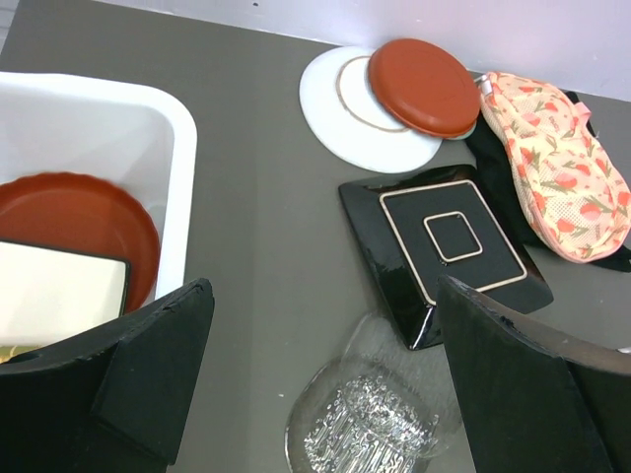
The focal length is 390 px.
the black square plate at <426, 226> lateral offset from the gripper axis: Right 0.119 meters.
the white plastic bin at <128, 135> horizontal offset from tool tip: Left 0.161 meters.
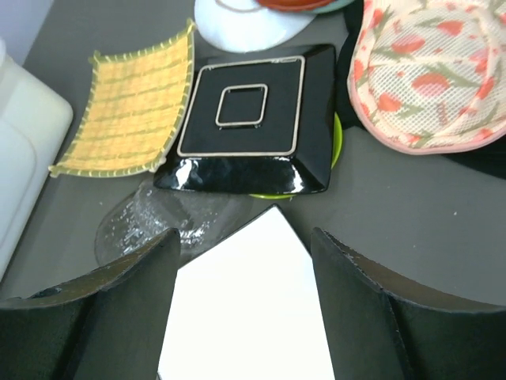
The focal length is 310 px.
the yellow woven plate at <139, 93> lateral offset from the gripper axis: Left 0.164 meters.
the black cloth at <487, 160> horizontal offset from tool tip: Right 0.234 meters.
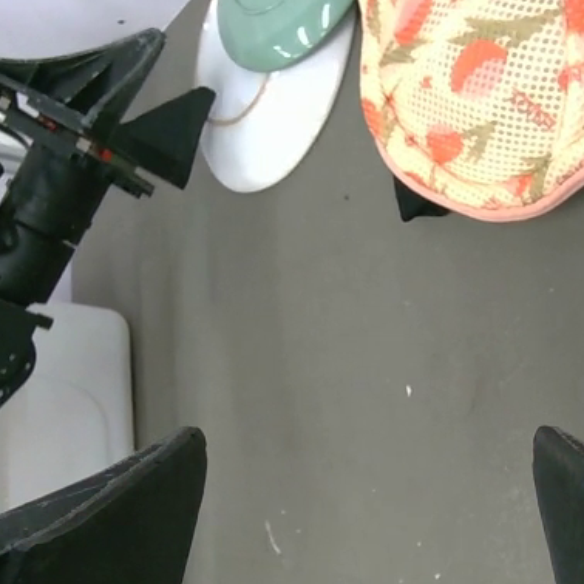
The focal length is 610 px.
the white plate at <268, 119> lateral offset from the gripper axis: Left 0.080 meters.
